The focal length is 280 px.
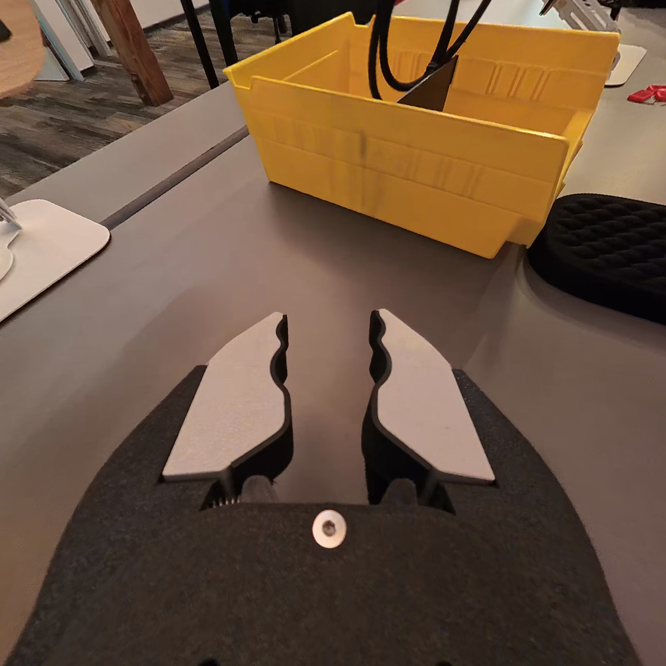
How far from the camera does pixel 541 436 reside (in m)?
0.170

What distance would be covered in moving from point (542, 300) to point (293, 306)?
0.201m

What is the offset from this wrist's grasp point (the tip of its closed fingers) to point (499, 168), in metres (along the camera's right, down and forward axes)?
(0.112, -0.101, 0.042)

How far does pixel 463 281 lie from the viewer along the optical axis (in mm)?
238

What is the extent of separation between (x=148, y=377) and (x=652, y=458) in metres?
0.324

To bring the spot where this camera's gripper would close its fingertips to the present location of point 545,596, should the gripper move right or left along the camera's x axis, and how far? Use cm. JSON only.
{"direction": "right", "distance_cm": 3.4}

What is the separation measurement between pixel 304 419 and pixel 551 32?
1.343 ft

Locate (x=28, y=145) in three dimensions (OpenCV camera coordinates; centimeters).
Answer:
(-225.2, -139.1, 207.0)

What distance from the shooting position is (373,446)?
0.073 metres

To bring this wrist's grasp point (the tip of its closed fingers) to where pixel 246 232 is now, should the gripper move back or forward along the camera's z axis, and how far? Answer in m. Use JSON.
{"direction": "forward", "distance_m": 0.144}

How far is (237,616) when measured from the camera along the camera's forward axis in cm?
4.0

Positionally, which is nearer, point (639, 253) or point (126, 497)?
point (126, 497)

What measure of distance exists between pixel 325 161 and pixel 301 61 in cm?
14.5

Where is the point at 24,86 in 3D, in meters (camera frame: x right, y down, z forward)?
(-0.221, -0.176, 0.200)

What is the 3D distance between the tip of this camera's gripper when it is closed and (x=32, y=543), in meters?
0.207

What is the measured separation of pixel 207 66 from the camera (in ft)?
4.800

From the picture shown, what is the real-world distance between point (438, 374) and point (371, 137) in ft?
0.689

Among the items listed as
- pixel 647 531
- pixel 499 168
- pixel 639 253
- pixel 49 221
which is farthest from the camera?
pixel 49 221

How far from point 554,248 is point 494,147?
0.337ft

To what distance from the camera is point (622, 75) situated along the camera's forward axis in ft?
1.665

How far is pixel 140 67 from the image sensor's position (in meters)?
2.092

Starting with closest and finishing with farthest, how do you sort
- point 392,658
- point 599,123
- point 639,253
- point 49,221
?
point 392,658, point 639,253, point 49,221, point 599,123

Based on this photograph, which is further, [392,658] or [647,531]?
[647,531]

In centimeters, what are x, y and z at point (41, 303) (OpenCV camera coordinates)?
(-26.0, -2.6, 24.9)

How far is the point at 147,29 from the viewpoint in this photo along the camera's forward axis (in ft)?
11.748

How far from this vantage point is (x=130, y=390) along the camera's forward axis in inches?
7.87

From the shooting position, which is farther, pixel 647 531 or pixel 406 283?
pixel 406 283
